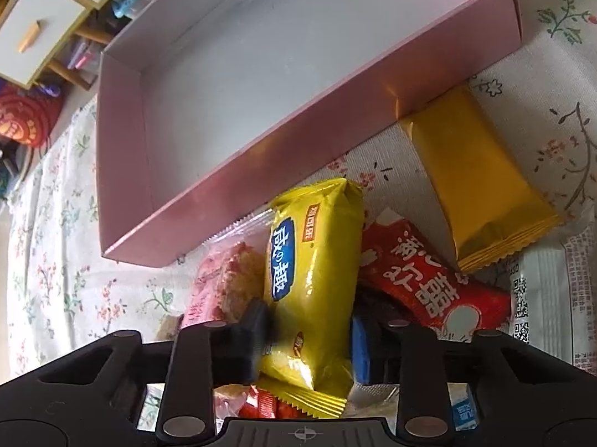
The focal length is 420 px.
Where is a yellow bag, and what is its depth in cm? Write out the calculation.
Location: (313, 258)
Edges: (304, 388), (319, 182)
Size in pixels = sqrt((319 - 304)**2 + (388 - 182)**2) = 207 px
Real size ~ 6.5 cm
Depth = focal length * real size / size in pixels = 420 * 6.5 / 207 = 13.2 cm
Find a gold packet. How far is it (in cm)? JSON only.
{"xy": [494, 212], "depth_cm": 13.4}
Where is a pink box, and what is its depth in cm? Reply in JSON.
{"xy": [344, 8], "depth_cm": 23.1}
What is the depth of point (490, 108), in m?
0.169
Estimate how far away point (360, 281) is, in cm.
14.9
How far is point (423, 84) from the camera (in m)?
0.168
